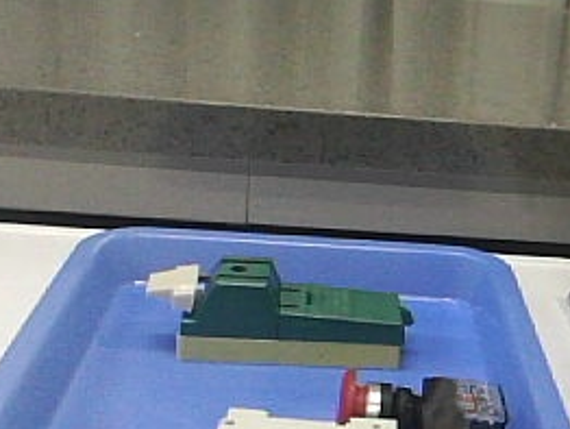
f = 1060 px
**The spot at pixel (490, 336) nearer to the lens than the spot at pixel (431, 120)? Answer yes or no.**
yes

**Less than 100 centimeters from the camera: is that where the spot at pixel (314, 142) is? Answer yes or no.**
yes

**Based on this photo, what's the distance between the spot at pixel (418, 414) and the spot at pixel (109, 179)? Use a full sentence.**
The spot at pixel (418, 414) and the spot at pixel (109, 179) sit about 36.4 centimeters from each other.

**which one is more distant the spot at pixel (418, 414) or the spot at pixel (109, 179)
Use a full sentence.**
Between the spot at pixel (418, 414) and the spot at pixel (109, 179), the greater distance from the camera belongs to the spot at pixel (109, 179).

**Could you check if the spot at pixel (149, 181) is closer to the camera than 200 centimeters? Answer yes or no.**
yes

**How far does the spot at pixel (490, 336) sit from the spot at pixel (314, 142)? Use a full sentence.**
In the real scene, the spot at pixel (314, 142) and the spot at pixel (490, 336) are separated by 20.4 centimeters, point to point.

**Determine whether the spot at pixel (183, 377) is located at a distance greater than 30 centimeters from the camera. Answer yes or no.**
yes

